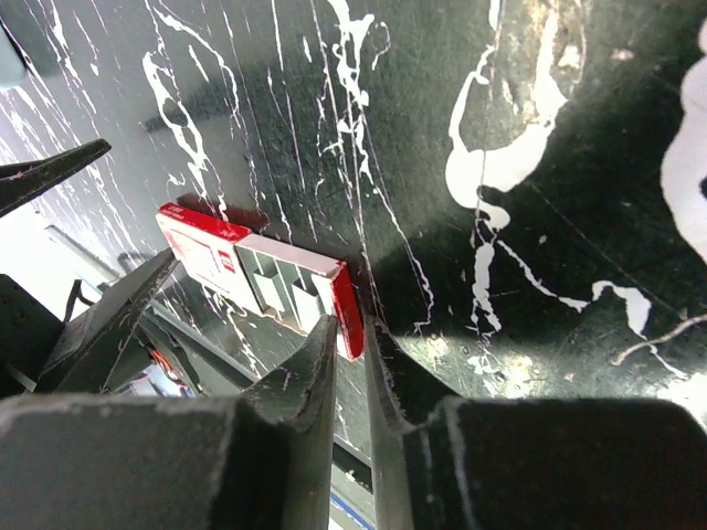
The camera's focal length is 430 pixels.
- the slid-open red-and-white cardboard staple box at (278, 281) forward distance from tips along the approach axis: 1.8 cm
- the slid-open red-and-white cardboard staple box lateral side vs the fingertips: Left
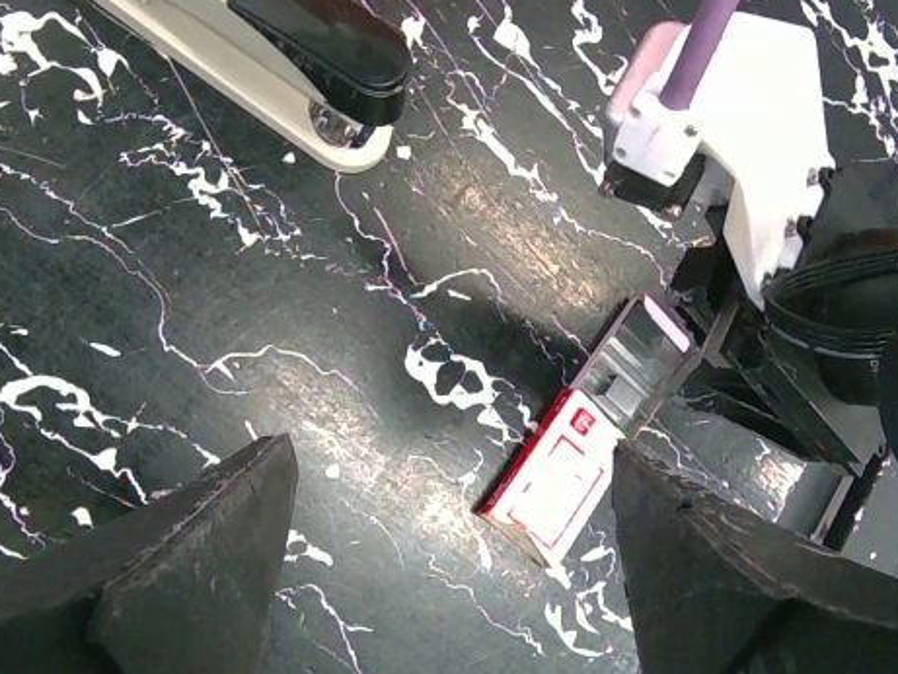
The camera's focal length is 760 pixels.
- the stapler at (320, 69) forward distance from tips along the approach axis: 15.7 cm
- the stapler at (320, 69) lateral side vs the fingertips: Left
